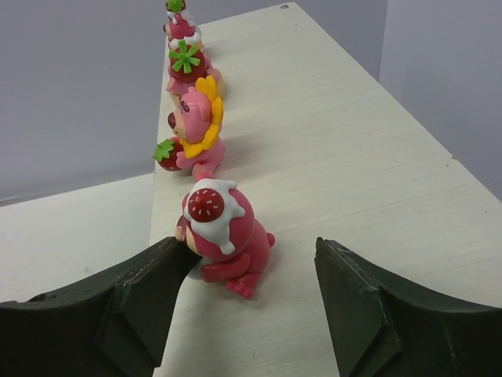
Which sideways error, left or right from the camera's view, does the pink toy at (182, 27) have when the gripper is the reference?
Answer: left
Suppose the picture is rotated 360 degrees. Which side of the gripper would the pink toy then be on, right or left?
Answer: left
